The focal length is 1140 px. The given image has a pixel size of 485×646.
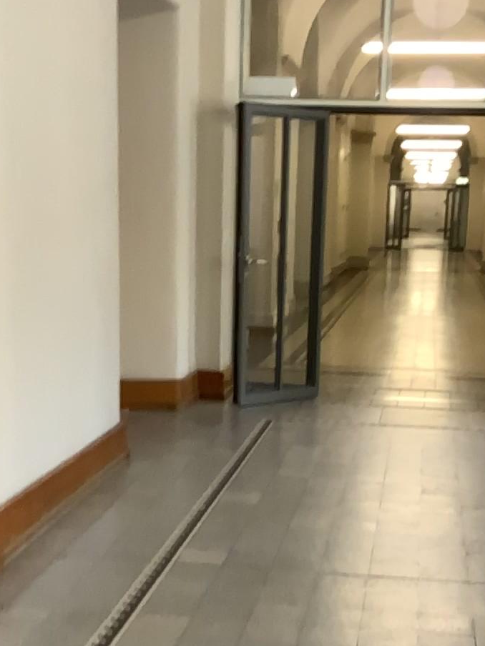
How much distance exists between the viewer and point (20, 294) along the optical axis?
4842mm

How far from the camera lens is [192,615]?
3.99 meters

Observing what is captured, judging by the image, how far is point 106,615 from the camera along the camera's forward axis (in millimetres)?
3976

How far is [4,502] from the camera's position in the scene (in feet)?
15.4

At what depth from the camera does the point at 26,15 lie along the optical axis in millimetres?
4902
